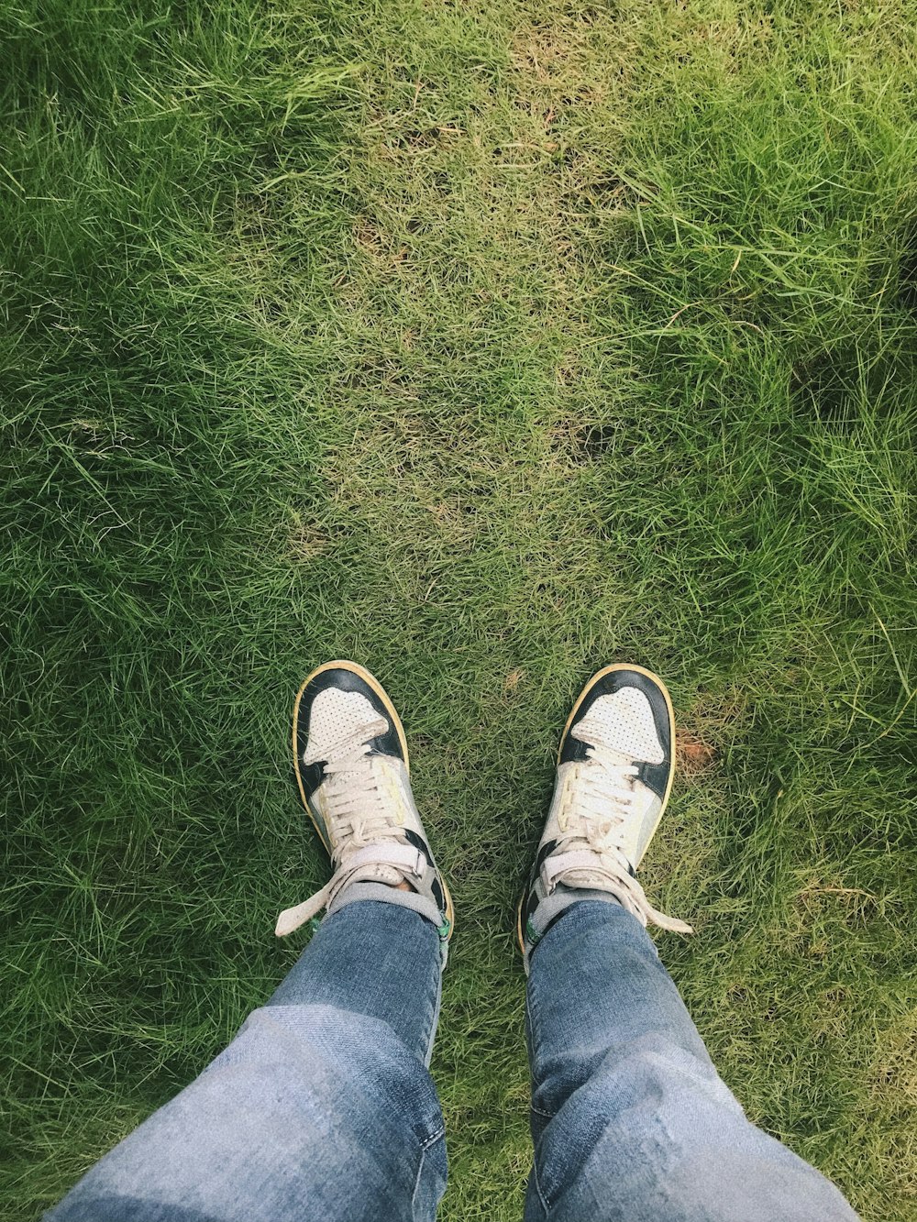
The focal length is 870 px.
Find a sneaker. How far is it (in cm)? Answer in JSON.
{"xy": [361, 799], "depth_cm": 72.3}
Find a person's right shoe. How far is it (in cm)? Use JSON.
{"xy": [604, 803], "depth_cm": 73.1}
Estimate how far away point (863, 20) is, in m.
0.727
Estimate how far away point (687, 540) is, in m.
0.734
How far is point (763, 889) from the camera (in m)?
0.741
